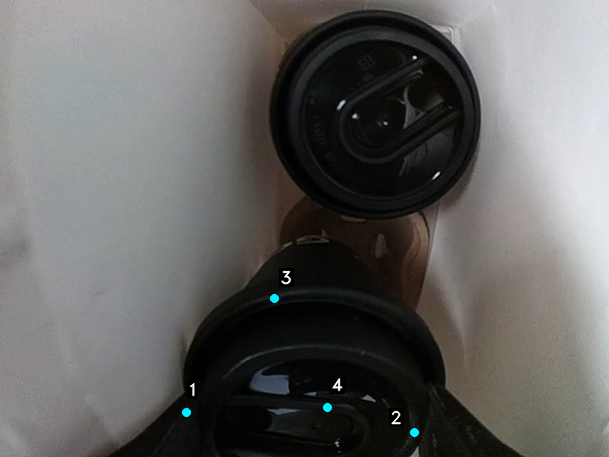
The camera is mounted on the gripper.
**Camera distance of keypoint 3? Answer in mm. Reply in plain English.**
Close to 85 mm.

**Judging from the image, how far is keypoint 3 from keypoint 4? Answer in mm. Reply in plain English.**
I'd say 33 mm.

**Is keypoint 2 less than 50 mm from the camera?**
Nope.

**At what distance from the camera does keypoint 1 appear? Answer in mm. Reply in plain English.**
About 75 mm from the camera.

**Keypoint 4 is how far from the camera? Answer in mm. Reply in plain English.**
Maybe 76 mm.

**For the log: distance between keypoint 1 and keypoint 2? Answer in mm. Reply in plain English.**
Looks like 66 mm.

